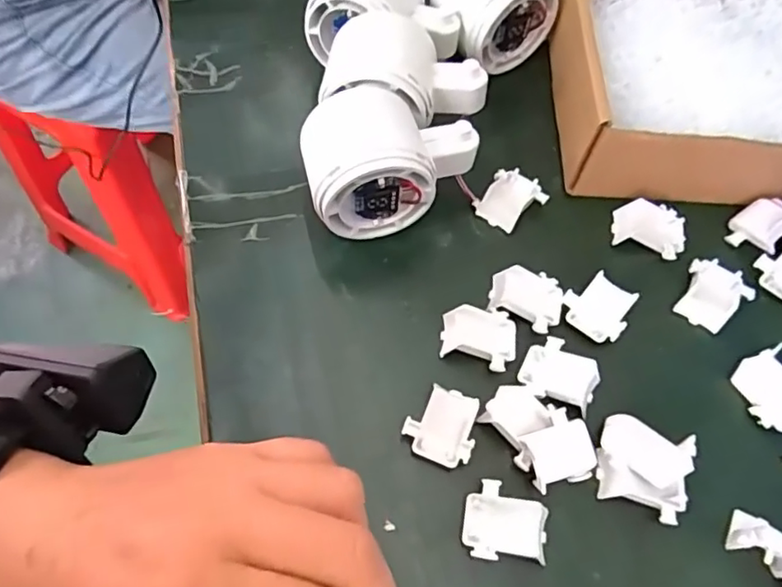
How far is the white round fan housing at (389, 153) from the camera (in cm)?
29.2
